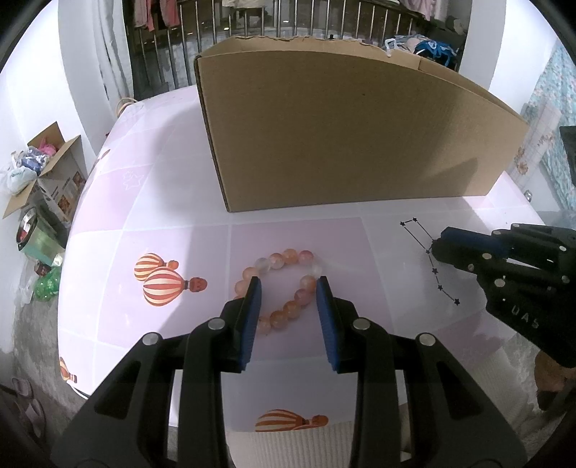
From the camera's point of view, is the tablecloth at x=162, y=223 or the large open cardboard box at x=342, y=136 farther away? Answer: tablecloth
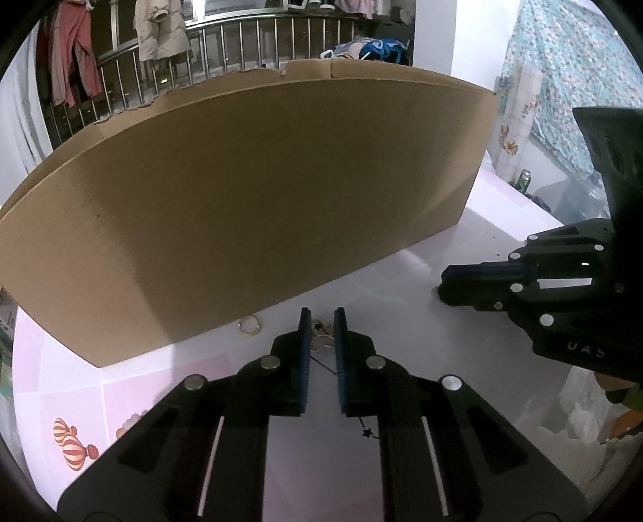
From the camera's point of view, is point x=316, y=395 or point x=450, y=172 farther away? Answer: point x=450, y=172
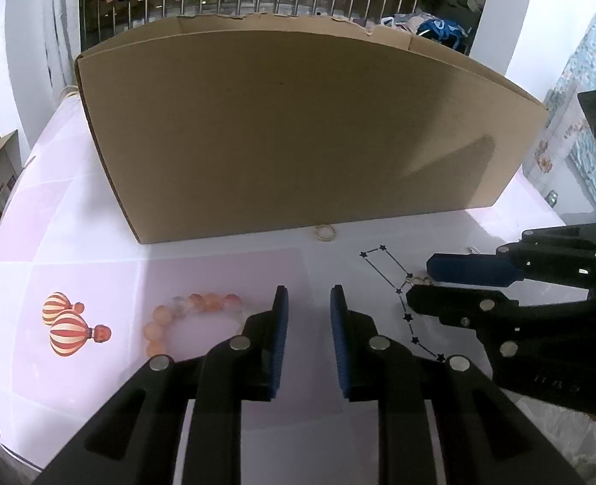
From the camera's point of view, is the large cardboard box at x=300, y=136 or point x=282, y=31 farther away? Answer: large cardboard box at x=300, y=136
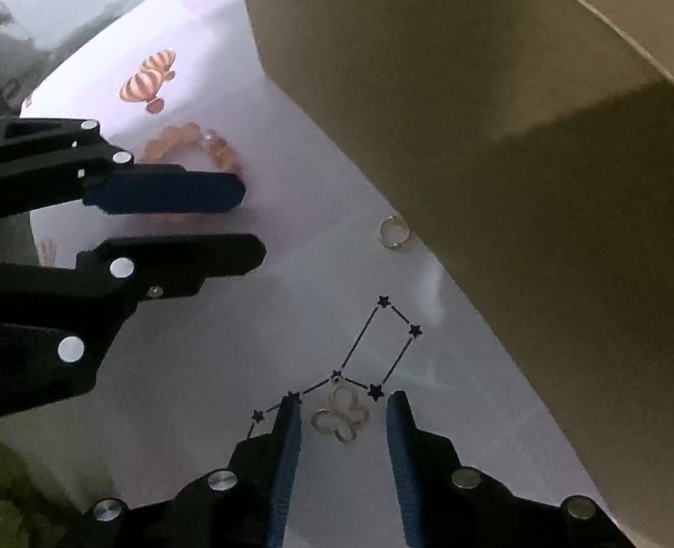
From the camera's point of view, is the little butterfly charm at x=342, y=416 or the tabletop at x=193, y=55 farther away? Answer: tabletop
